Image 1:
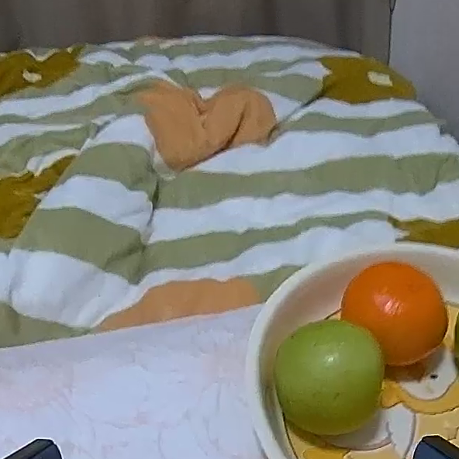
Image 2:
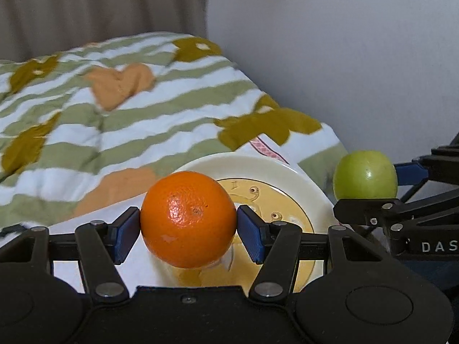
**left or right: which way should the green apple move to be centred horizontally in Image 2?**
left

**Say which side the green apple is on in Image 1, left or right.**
right

